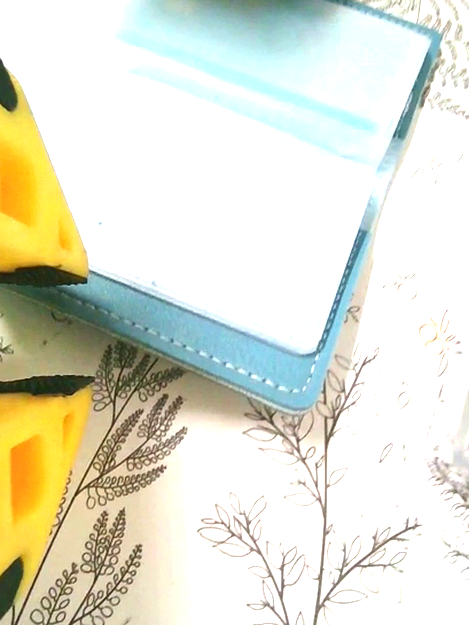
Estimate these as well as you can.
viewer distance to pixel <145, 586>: 8.7 centimetres
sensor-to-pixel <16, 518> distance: 6.2 centimetres
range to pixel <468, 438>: 9.6 centimetres
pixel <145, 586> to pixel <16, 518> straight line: 3.8 centimetres
